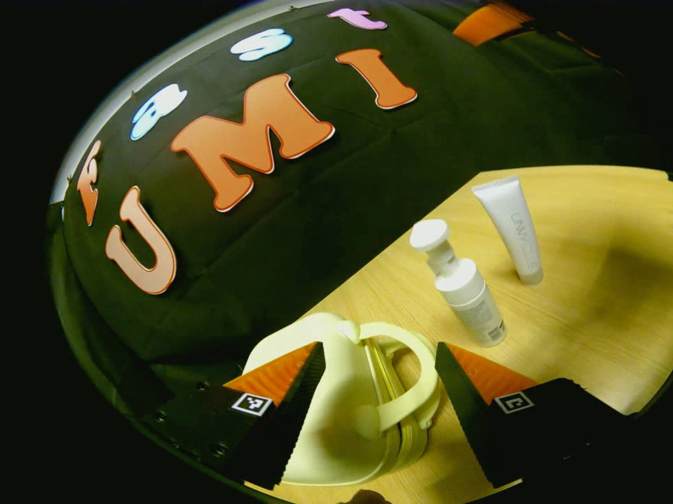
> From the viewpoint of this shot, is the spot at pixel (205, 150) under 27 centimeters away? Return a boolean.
False
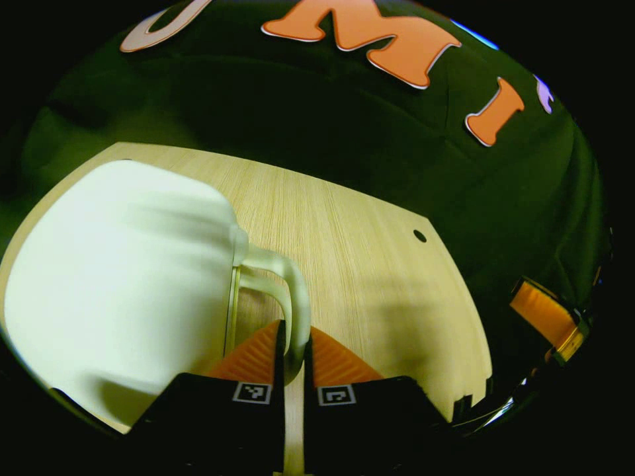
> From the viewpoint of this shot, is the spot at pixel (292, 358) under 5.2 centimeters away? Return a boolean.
False
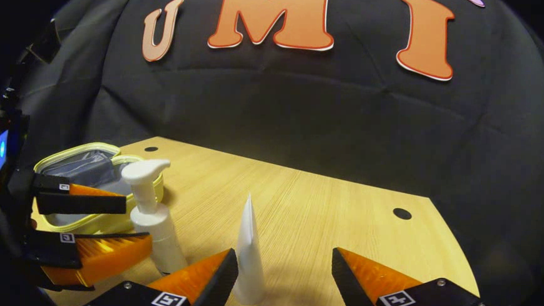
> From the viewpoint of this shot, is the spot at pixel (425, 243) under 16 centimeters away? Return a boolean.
False
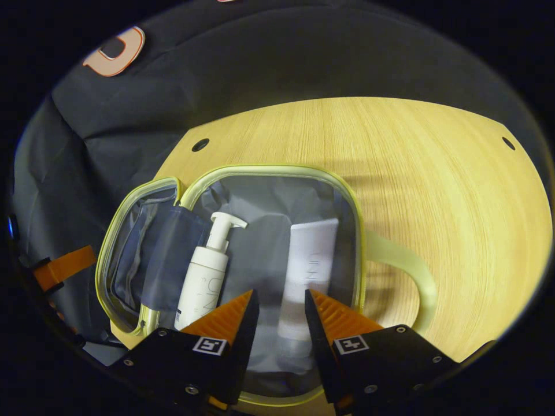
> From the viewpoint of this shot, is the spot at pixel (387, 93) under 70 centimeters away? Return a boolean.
True
